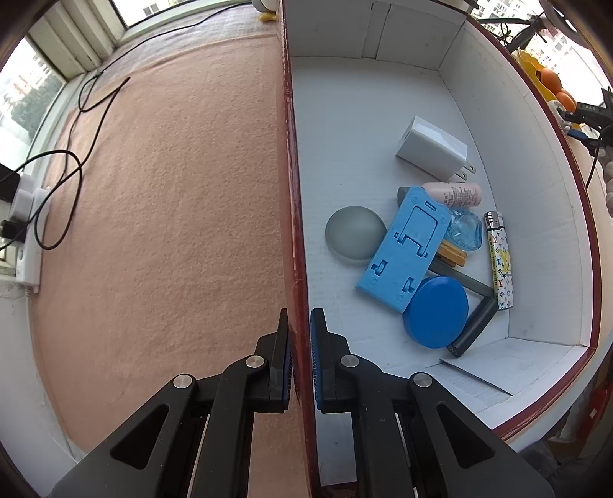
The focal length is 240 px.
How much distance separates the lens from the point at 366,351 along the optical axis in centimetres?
14.3

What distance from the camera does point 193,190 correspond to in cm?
16.1

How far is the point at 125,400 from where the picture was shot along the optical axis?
0.438 feet

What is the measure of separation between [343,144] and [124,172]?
19.7 cm

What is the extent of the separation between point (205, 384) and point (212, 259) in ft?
0.322

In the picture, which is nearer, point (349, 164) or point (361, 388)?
point (361, 388)

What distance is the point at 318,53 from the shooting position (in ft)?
0.594

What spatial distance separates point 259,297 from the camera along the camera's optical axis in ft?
0.489

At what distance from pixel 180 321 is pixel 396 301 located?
0.478ft

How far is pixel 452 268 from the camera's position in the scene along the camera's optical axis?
0.486 feet

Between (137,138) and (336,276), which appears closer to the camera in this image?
(336,276)

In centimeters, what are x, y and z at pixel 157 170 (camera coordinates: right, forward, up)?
(-12.2, 16.4, 7.1)

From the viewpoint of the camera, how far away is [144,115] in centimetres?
17.5

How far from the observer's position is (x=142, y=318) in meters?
0.146

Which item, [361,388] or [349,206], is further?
[349,206]

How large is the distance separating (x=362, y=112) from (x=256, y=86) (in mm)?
101

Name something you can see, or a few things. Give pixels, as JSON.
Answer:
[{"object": "power strip", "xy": [29, 257]}]

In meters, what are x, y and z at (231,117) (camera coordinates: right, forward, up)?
(-0.060, 0.171, 0.118)
